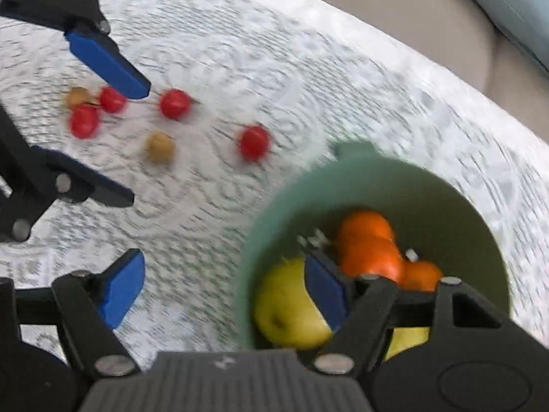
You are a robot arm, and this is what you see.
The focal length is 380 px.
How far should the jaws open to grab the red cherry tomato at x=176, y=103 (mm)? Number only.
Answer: 29
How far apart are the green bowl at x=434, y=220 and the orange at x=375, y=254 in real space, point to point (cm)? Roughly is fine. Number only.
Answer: 7
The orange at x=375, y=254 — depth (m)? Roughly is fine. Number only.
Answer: 0.22
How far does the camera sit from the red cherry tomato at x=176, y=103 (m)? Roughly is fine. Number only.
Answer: 0.34
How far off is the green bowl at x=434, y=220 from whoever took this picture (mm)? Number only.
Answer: 253
